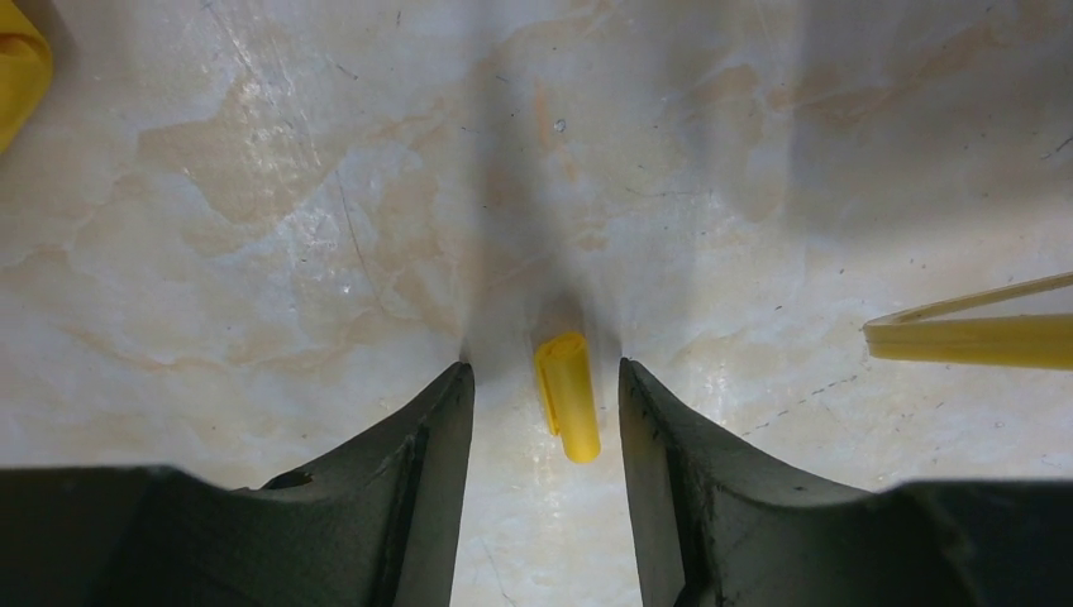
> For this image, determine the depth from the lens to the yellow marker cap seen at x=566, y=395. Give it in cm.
14.9 centimeters
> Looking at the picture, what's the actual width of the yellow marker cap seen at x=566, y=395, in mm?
14 millimeters
